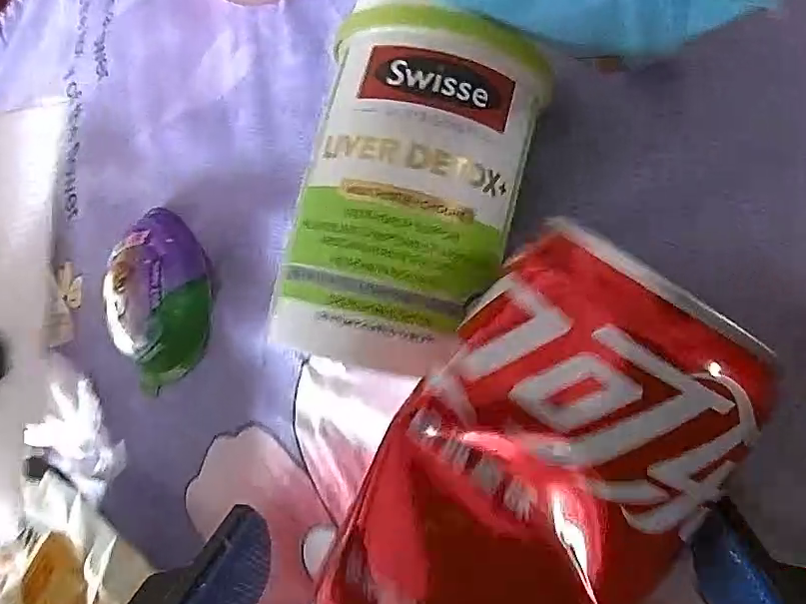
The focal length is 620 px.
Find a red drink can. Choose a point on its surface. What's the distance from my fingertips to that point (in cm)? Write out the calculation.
Where the fingertips would meet: pixel (485, 517), depth: about 12.9 cm
Red drink can: pixel (541, 481), depth: about 8.9 cm
Forward = object depth - fingertip depth = 8.9 - 12.9 = -4.0 cm
Right of the fingertips: about 0.8 cm
Down from the fingertips: about -1.7 cm
Straight-line distance = sqrt(forward^2 + right^2 + down^2) = sqrt((-4.0)^2 + 0.8^2 + (-1.7)^2) = 4.4 cm
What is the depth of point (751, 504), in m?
0.124
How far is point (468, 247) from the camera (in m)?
0.122
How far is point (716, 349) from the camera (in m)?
0.088
